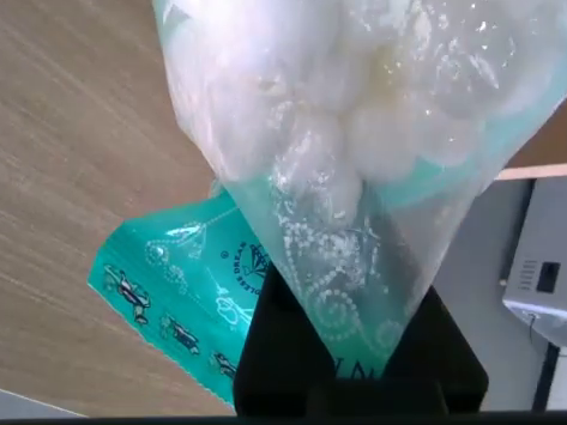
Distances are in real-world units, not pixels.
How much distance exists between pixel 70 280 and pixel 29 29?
189mm

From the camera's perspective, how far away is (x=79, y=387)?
29.8 cm

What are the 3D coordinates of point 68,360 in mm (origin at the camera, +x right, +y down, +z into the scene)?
(-161, 112, 297)

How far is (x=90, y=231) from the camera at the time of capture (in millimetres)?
310

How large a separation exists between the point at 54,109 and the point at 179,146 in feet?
0.319

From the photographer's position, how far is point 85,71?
0.310 metres

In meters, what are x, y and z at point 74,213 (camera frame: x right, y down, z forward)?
(-0.160, 0.001, 0.305)

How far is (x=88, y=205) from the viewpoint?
0.310m

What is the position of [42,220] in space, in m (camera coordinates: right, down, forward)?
(-0.178, 0.006, 0.294)

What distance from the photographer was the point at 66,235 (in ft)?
0.990

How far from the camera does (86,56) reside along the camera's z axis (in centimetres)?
31.1

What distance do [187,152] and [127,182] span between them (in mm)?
59

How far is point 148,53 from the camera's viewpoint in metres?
0.336

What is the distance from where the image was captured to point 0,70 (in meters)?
0.282

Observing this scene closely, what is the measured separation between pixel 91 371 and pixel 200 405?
98 millimetres

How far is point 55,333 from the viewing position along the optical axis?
0.294 m

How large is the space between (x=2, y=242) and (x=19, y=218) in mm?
20

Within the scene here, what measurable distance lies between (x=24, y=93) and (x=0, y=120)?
25 mm
